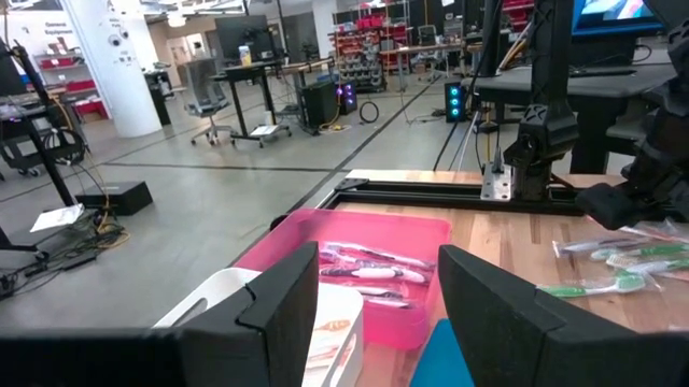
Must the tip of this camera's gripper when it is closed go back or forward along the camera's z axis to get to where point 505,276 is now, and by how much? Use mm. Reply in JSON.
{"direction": "back", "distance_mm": 28}

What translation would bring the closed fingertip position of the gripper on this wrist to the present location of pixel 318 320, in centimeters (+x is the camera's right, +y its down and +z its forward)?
(-4.3, 11.9, 27.7)

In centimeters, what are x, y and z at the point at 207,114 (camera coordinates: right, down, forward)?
(-191.7, -112.5, 474.5)

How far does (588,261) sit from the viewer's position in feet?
1.527

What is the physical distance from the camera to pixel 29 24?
499.7cm

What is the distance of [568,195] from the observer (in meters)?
0.601

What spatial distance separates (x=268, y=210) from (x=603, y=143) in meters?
2.333

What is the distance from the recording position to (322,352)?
14.49 inches

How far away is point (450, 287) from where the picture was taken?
9.6 cm

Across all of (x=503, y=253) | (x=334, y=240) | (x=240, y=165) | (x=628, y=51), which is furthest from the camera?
(x=240, y=165)

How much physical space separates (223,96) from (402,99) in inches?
105.29

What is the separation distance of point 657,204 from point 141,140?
6200 millimetres

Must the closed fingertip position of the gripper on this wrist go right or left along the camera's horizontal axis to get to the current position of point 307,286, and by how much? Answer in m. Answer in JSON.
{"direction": "left", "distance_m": 0.020}

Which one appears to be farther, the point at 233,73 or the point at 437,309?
the point at 233,73

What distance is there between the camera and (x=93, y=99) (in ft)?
19.170

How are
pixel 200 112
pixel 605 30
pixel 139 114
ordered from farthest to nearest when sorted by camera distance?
pixel 139 114 → pixel 200 112 → pixel 605 30

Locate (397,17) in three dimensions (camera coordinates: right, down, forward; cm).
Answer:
(79.7, -284.6, 550.5)

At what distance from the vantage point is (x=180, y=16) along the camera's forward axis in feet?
18.005

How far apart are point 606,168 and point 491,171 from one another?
31.4 cm

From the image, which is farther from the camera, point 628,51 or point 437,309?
point 628,51

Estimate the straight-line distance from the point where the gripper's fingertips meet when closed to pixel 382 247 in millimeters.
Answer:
437

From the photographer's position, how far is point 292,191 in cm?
300.2

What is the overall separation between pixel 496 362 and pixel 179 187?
3.826 meters

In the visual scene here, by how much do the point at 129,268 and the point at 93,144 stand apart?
4.307 meters

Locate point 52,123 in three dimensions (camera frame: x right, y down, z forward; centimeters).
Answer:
(-227.9, -56.9, 265.9)

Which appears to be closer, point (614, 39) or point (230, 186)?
point (614, 39)

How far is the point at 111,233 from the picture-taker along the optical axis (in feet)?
8.863
